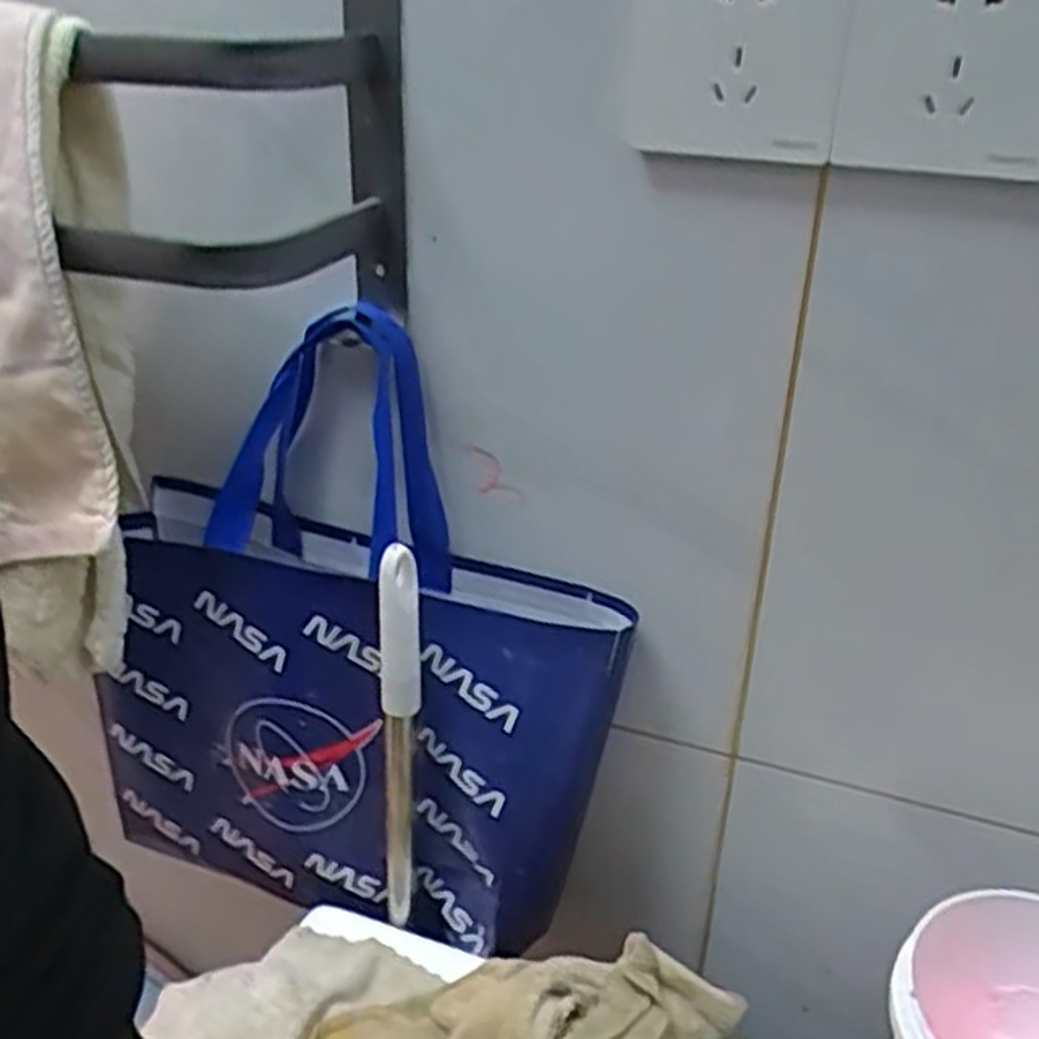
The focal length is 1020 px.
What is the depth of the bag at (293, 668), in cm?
60.3
